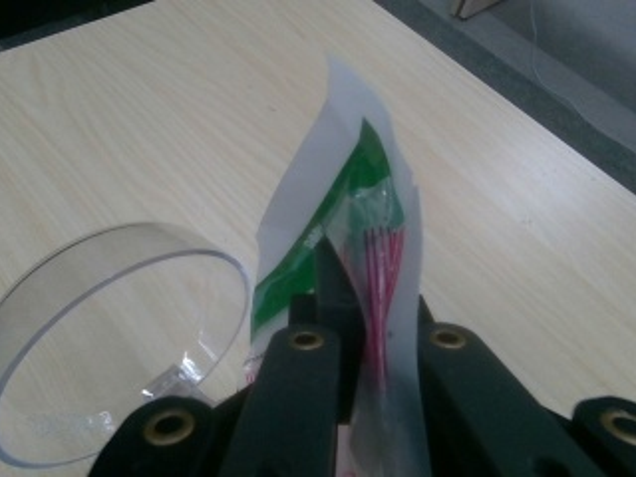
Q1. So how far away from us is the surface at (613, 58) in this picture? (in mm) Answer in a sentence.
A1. The surface at (613, 58) sits 1484 mm from the camera.

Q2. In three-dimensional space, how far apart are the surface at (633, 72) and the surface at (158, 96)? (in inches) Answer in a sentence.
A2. The surface at (633, 72) and the surface at (158, 96) are 66.1 in apart.

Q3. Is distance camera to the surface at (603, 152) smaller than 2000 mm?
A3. Yes

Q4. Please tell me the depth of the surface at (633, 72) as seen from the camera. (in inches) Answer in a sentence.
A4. Relative to the camera, the surface at (633, 72) sits at a depth of 57.6 in.

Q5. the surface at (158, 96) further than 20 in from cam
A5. No

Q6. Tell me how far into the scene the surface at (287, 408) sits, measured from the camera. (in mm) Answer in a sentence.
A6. In camera coordinates, the surface at (287, 408) has a depth of 56 mm.

